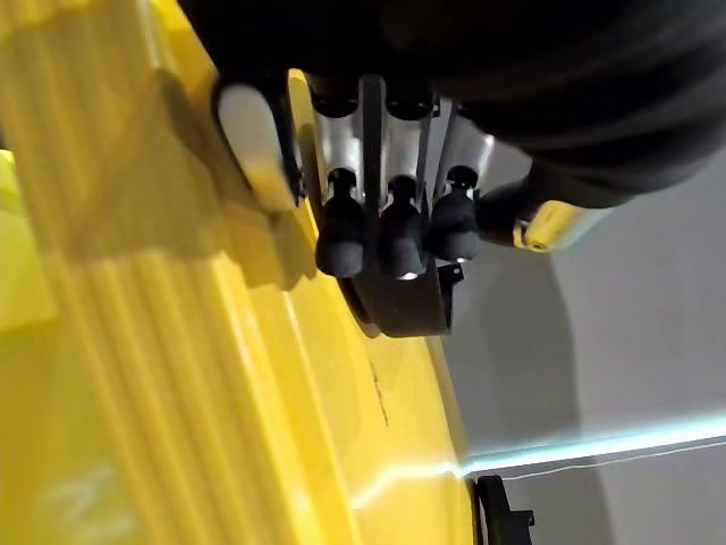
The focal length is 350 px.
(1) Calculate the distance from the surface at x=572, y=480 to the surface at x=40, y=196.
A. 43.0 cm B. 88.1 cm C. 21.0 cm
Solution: B. 88.1 cm
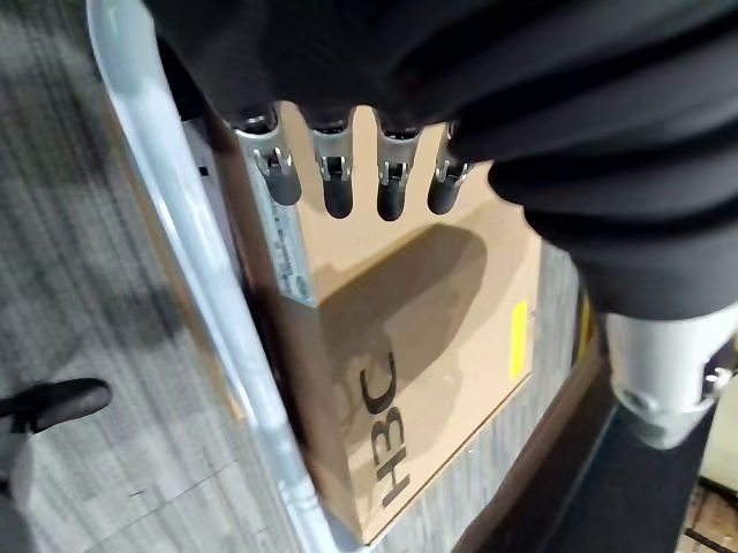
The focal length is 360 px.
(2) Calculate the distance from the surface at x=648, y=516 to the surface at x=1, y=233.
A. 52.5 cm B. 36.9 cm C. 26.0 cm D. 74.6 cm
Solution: D. 74.6 cm
